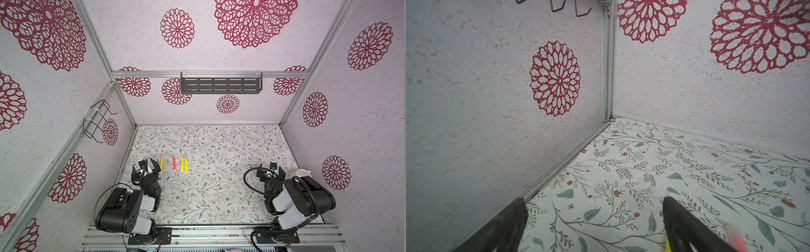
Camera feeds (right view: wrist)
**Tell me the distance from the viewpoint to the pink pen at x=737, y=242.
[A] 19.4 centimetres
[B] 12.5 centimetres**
[A]

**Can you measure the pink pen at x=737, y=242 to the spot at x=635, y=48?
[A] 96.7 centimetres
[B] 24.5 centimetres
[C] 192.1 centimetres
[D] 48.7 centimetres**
[D]

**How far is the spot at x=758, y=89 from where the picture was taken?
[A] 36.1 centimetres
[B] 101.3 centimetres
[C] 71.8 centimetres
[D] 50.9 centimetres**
[A]

